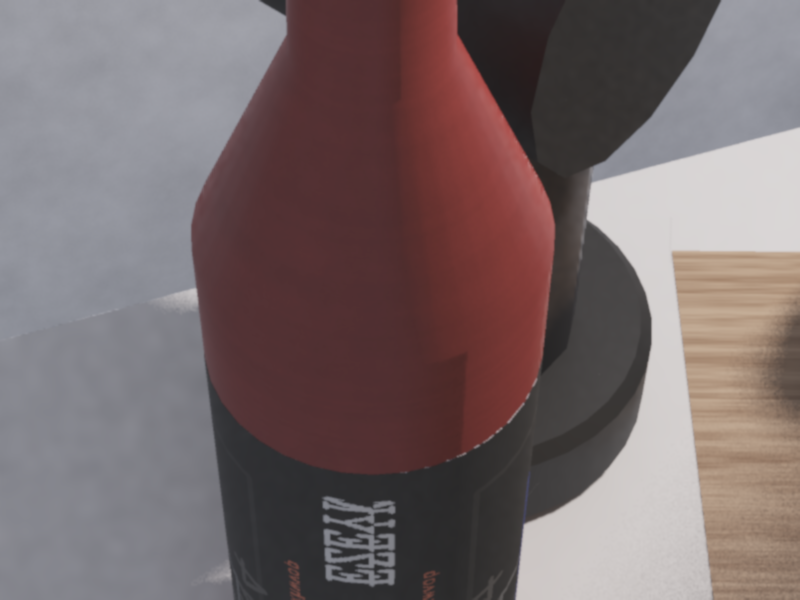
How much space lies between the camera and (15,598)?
1.754 ft

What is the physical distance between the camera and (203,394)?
1.912 feet

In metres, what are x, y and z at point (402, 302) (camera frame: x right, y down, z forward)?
(0.000, 0.000, 0.349)

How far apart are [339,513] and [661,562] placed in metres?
0.177

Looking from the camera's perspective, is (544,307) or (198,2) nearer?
(544,307)

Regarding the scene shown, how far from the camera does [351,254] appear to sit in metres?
0.344

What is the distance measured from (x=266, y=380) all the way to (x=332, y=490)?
0.034m

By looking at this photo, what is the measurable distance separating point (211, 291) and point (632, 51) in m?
0.129

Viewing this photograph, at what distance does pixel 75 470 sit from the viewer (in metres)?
0.564

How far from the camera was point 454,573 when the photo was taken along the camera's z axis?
42.3cm

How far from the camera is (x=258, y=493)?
0.406 meters

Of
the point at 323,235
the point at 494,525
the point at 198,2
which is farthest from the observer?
the point at 198,2

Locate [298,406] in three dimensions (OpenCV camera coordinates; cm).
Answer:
(-2.1, 2.2, 37.0)

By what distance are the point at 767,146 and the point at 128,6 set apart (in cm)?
41.4

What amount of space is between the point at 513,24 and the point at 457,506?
0.106 meters

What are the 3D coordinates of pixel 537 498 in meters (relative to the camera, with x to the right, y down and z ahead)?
(0.041, 0.059, 0.544)

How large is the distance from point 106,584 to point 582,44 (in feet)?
0.757

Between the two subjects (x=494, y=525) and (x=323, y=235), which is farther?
(x=494, y=525)

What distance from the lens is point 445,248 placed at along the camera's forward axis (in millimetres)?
347

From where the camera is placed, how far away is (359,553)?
40.7cm

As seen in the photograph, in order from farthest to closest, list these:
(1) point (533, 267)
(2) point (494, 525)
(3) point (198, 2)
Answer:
(3) point (198, 2) > (2) point (494, 525) > (1) point (533, 267)

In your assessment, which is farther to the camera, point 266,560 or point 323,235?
point 266,560

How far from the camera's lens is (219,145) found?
1.049 m
